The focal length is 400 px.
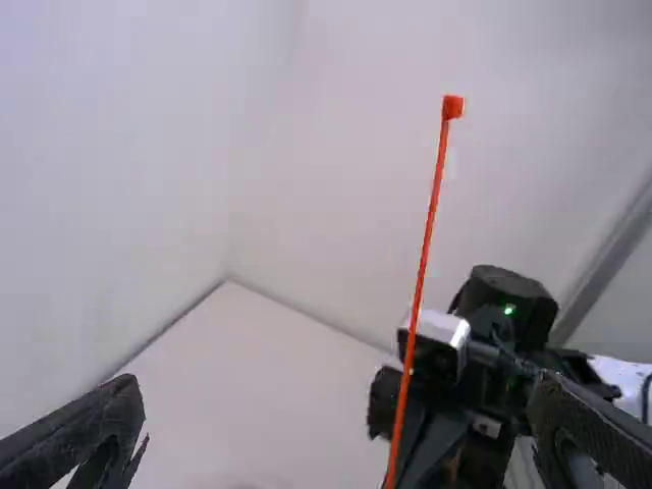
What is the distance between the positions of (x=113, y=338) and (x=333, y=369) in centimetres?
45.5

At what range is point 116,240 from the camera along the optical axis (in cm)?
55.5

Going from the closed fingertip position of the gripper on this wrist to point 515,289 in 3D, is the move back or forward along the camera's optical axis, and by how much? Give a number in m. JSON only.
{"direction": "forward", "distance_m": 0.216}

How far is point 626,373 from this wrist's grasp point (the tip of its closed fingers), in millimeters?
367

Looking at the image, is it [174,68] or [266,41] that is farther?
[266,41]

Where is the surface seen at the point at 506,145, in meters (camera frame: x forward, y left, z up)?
(0.822, -0.357, 0.214)

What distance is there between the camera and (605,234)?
32.90 inches

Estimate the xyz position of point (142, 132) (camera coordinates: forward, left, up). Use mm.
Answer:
(520, 254, 152)

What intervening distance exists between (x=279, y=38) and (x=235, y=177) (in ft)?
0.972

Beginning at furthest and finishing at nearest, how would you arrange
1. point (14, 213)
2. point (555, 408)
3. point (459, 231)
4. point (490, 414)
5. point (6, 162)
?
point (459, 231) → point (14, 213) → point (6, 162) → point (490, 414) → point (555, 408)

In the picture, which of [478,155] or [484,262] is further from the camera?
[484,262]

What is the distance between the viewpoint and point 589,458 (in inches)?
2.98

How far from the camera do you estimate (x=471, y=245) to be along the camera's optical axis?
906mm

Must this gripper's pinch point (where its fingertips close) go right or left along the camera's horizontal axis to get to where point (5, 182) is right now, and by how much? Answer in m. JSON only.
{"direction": "left", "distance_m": 0.307}

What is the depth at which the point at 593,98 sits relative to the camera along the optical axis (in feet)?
2.496

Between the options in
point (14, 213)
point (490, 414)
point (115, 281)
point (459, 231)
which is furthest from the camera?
point (459, 231)

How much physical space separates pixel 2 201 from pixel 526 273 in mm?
919

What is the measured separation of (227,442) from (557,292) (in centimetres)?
75.6

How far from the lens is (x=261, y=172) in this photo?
3.146ft

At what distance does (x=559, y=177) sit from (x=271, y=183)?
0.636m

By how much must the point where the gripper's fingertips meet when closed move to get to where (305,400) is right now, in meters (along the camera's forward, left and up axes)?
(0.681, 0.059, -0.264)

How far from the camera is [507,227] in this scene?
0.876 m

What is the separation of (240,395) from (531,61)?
84.0cm

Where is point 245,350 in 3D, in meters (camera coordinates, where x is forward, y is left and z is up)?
(0.839, 0.190, -0.217)

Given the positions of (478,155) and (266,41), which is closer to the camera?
(266,41)

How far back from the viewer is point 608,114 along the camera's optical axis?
0.764m

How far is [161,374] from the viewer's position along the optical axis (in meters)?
0.702
